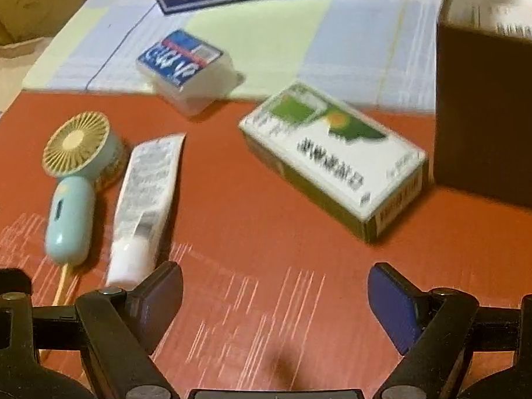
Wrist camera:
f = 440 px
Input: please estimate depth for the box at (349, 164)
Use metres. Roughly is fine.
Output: 0.25
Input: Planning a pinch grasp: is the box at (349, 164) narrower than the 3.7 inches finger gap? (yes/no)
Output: yes
